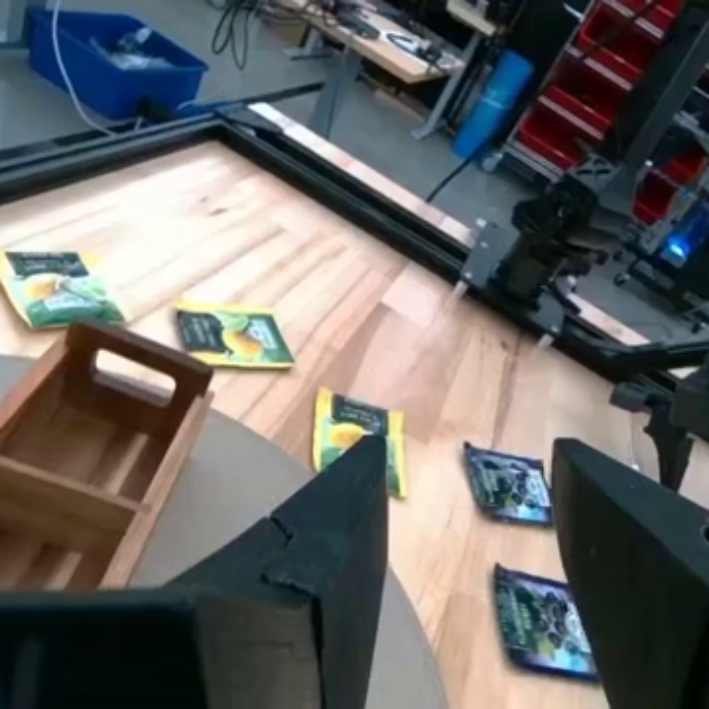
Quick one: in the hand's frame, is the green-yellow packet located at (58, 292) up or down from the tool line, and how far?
3.9 cm down
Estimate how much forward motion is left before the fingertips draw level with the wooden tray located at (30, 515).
12.8 cm
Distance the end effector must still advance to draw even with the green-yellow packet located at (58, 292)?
28.5 cm
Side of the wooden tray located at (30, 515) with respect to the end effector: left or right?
left
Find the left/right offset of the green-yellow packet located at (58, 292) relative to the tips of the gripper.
23.2 cm to the left
